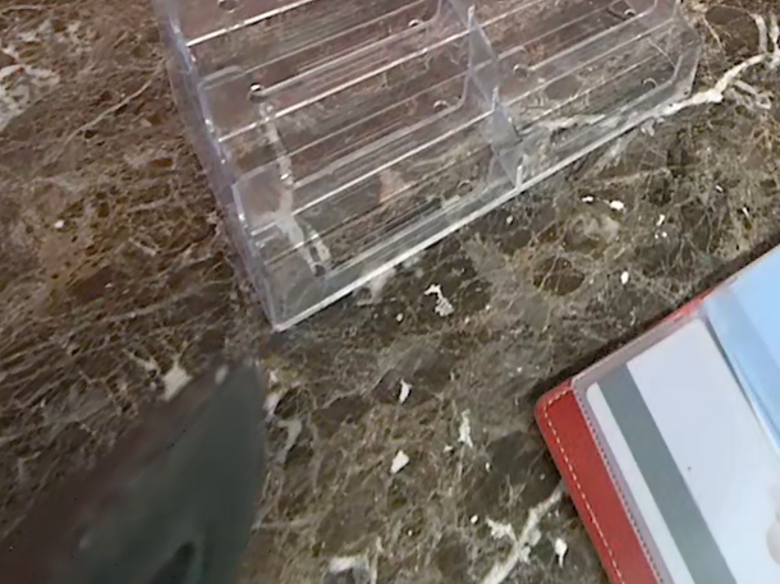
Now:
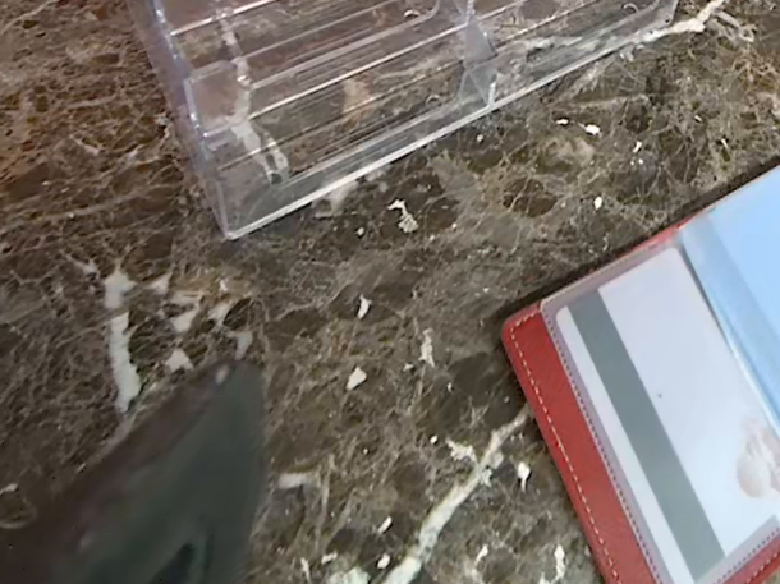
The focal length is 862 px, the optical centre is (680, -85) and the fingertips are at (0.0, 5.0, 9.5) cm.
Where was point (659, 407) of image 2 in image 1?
[689, 480]
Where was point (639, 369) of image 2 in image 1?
[669, 443]
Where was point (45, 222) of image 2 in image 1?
[109, 323]
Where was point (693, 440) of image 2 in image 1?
[724, 511]
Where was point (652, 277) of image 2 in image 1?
[678, 350]
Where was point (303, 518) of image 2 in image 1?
out of view
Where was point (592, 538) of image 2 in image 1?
out of view
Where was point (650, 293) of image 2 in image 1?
[676, 366]
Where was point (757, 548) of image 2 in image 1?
out of view
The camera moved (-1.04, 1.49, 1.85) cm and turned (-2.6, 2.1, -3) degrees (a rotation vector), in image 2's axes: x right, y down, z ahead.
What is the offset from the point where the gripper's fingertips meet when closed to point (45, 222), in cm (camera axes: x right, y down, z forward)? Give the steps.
Match in image 1: (109, 323)
Lens distortion: small, but non-square pixels can throw off triangulation
Depth: about 27.1 cm
Right of the camera: about -20.0 cm
Down from the camera: about 9.1 cm
Offset = (right, down, depth) - fingertips = (-20.0, 9.1, 27.1) - (0.0, 5.0, 9.5) = (-20.0, 4.1, 17.6) cm
Would closing now pinch that exact spot? no
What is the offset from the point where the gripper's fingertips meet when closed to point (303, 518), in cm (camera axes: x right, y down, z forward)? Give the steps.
Match in image 1: out of view, so can't triangulate
Depth: about 24.9 cm
Right of the camera: about -10.9 cm
Down from the camera: about 16.4 cm
Offset = (right, down, depth) - fingertips = (-10.9, 16.4, 24.9) - (0.0, 5.0, 9.5) = (-10.9, 11.4, 15.4) cm
Would closing now pinch that exact spot? no
